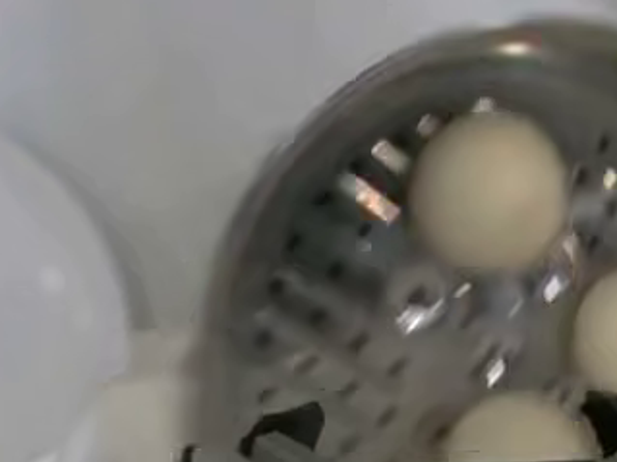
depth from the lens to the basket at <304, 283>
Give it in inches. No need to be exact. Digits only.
12
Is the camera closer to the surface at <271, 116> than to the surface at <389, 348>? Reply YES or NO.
NO
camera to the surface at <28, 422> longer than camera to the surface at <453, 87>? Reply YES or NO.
YES
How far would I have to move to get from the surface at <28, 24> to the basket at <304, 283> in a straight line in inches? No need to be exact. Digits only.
10
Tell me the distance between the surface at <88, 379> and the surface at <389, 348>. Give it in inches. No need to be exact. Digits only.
9
